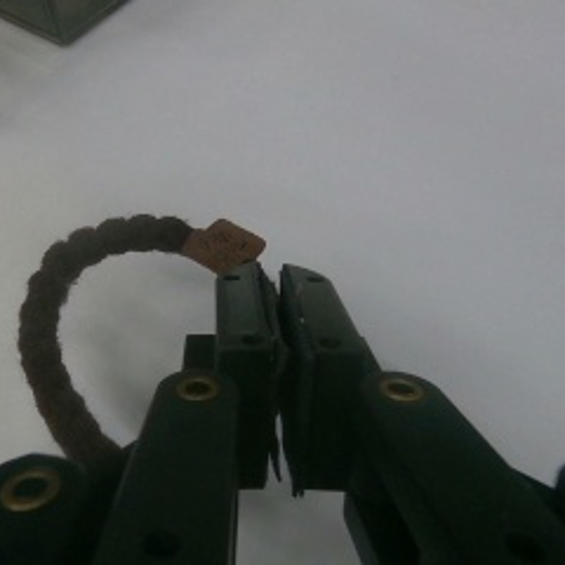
The small brown tag is roughly 1.5 cm across.
